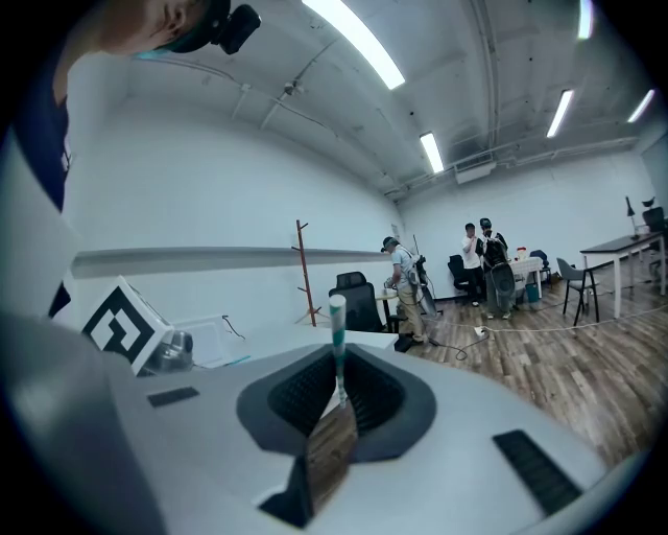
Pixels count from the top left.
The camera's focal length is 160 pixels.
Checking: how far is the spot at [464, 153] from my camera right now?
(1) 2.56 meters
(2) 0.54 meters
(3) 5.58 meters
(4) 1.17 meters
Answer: (1)
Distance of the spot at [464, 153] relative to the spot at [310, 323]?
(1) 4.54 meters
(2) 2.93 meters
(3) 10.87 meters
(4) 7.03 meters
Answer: (1)
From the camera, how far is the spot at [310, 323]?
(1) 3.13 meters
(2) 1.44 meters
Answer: (2)
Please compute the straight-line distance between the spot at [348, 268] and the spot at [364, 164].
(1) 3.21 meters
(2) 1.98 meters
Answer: (2)
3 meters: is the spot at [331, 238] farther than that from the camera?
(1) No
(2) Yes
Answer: (1)
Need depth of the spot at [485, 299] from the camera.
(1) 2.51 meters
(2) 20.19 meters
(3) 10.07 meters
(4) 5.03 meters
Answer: (1)
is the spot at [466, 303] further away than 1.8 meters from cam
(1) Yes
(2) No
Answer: (1)
